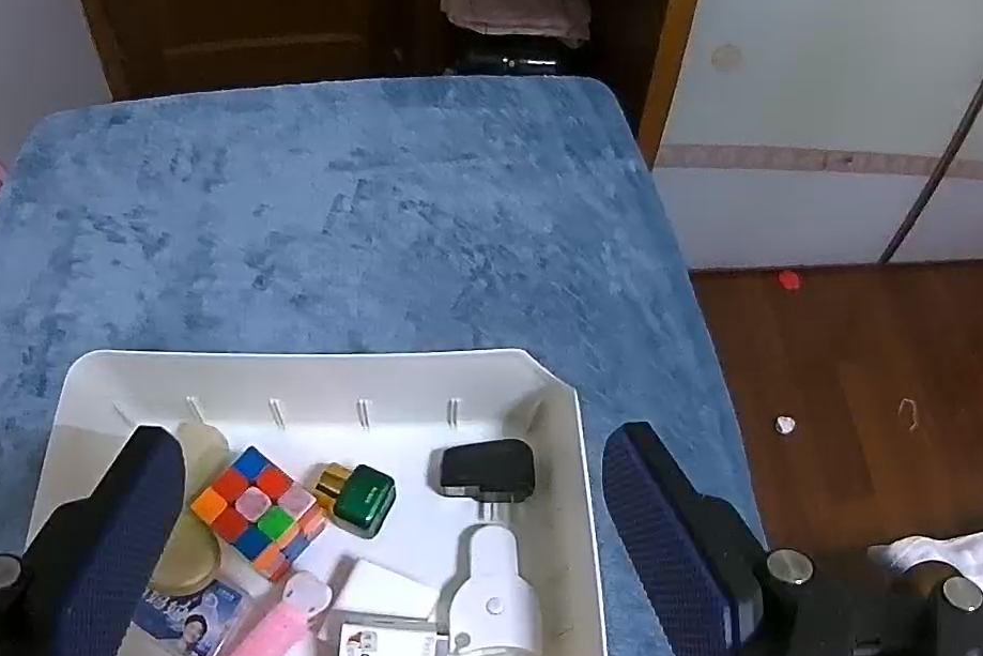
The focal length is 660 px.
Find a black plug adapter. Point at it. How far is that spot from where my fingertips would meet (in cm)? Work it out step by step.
Where the fingertips would meet: at (402, 439), depth: about 12.9 cm
Black plug adapter: at (486, 471), depth: about 38.2 cm
Ahead = object depth - fingertip depth = 38.2 - 12.9 = 25.3 cm
Right of the fingertips: about 5.3 cm
Down from the fingertips: about 9.2 cm
Straight-line distance = sqrt(ahead^2 + right^2 + down^2) = sqrt(25.3^2 + 5.3^2 + 9.2^2) = 27.4 cm
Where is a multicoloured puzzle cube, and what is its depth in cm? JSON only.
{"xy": [259, 510], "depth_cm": 34.1}
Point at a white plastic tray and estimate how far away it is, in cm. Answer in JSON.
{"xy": [585, 530], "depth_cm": 30.4}
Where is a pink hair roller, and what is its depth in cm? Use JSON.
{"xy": [264, 653], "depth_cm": 30.5}
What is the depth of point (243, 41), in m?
1.560
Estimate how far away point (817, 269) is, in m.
1.289
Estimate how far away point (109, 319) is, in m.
0.493
